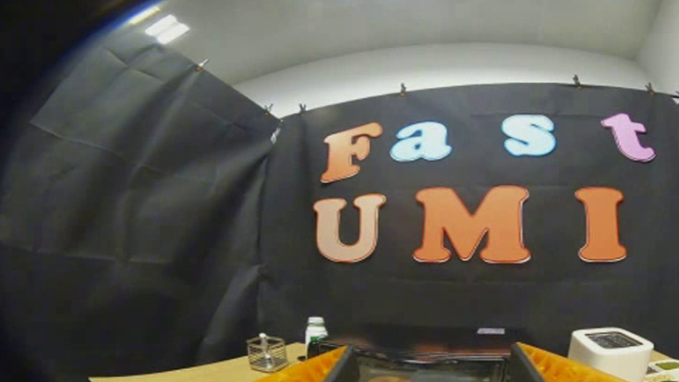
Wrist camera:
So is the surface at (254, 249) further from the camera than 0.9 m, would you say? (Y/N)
Y
